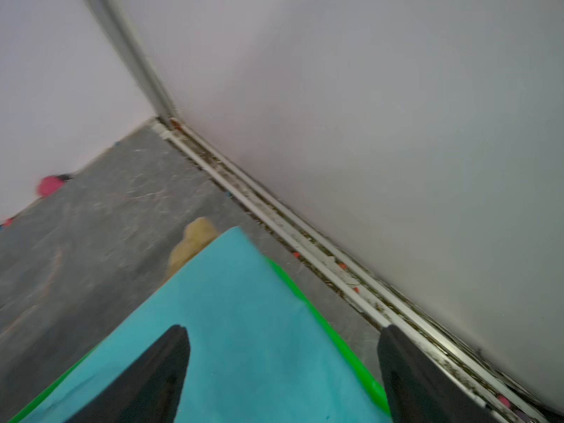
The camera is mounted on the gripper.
Seen from the camera, pixel (1, 248) lies at a depth of fourteen inches.
Seen from the camera, pixel (51, 149) lies at a depth of fifteen inches.
Seen from the camera, pixel (525, 133) lies at a depth of five inches.
Seen from the camera, pixel (212, 301) lies at a depth of seven inches.
Seen from the camera, pixel (483, 352) lies at a depth of twelve inches.
